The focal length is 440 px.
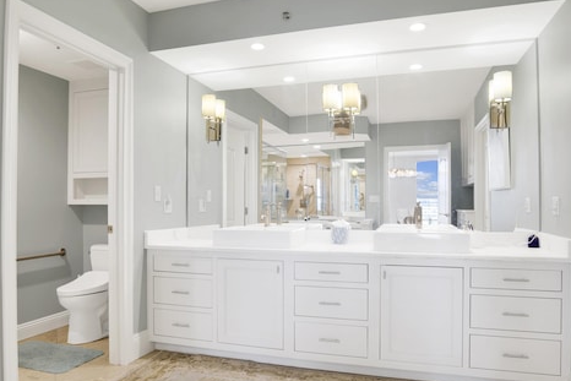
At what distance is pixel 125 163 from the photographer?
9.58ft

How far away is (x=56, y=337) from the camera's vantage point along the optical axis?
3499 mm

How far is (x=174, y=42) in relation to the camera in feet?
10.2

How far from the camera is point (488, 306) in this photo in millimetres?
2538

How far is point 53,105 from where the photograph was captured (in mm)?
3943

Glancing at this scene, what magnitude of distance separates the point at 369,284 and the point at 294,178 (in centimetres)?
113

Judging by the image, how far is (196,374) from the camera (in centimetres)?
273

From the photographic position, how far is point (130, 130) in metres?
2.95

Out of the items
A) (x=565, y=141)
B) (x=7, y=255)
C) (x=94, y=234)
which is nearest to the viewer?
(x=7, y=255)

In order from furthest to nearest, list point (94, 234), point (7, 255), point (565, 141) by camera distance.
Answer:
1. point (94, 234)
2. point (565, 141)
3. point (7, 255)

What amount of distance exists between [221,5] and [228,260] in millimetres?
1746

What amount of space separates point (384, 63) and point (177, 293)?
223 centimetres

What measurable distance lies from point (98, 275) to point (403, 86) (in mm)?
2964

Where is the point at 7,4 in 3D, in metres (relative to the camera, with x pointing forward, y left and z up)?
(2.04, 1.33, 0.89)

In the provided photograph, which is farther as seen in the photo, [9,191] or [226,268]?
[226,268]

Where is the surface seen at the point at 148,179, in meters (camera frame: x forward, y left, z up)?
(3.14, 1.00, 0.08)

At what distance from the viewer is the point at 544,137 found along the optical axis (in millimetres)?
2740

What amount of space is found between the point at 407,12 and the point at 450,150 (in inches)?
40.6

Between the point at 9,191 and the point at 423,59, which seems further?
the point at 423,59

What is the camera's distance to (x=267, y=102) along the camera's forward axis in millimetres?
3597

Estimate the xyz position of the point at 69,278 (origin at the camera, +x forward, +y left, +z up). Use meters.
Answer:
(4.00, 2.06, -0.84)

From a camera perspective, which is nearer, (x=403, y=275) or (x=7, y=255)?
(x=7, y=255)

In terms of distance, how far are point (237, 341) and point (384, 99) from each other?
6.61ft
